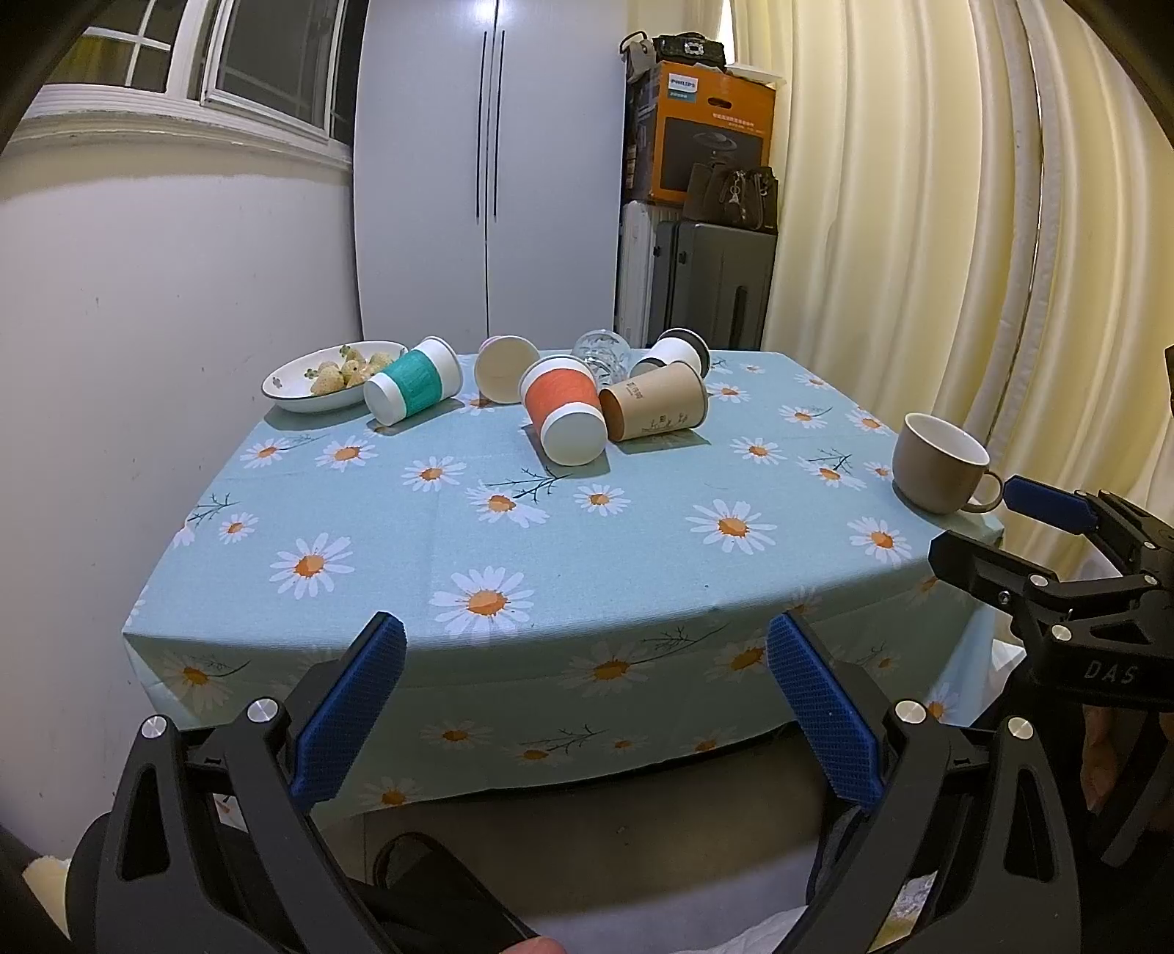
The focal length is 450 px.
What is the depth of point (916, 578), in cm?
29.7
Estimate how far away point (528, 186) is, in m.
1.359
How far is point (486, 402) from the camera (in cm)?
48.9
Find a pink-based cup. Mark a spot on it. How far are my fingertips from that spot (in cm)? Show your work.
Where the fingertips would meet: pixel (588, 609), depth ≈ 13.1 cm
Pink-based cup: pixel (503, 365), depth ≈ 46.5 cm
Ahead = object depth − fingertip depth = 46.5 − 13.1 = 33.4 cm
Right of the fingertips ≈ -9.0 cm
Down from the fingertips ≈ -16.8 cm
Distance = √(ahead² + right² + down²) = √(33.4² + (-9.0)² + (-16.8)²) = 38.5 cm
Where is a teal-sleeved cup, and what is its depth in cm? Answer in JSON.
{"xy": [413, 380], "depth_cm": 42.3}
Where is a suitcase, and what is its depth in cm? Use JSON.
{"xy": [716, 283], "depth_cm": 121.4}
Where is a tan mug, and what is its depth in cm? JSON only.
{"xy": [940, 463], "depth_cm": 30.8}
